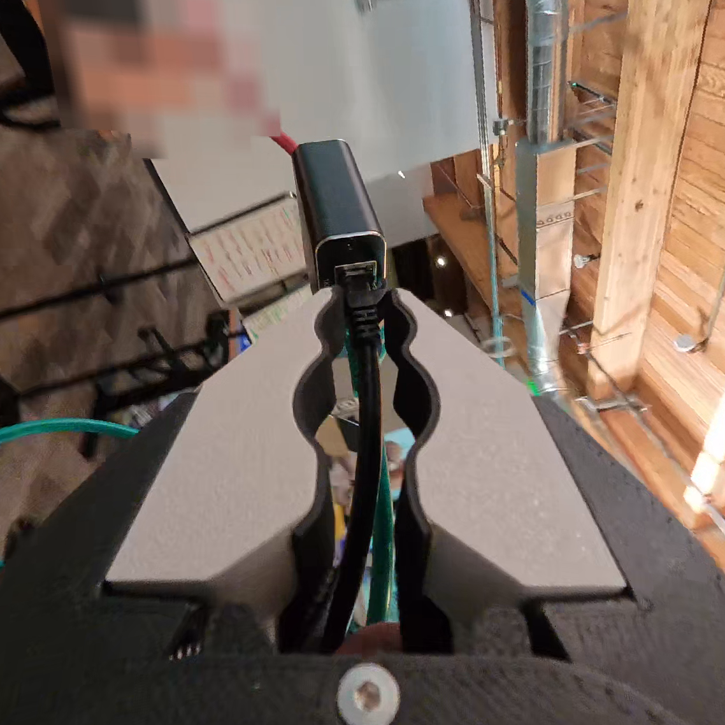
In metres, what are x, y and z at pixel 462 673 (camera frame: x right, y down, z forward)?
(0.010, 0.031, 0.053)

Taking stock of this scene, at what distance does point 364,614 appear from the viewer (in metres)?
0.511

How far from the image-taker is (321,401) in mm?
103

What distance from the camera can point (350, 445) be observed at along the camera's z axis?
2547 millimetres

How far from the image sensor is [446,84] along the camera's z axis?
4.291m

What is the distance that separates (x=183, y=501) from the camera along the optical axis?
0.244 feet

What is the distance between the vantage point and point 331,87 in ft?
13.547

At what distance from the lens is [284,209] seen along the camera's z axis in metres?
1.422

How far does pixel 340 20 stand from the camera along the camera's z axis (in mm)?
3829

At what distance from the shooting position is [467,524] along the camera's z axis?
7.2 cm
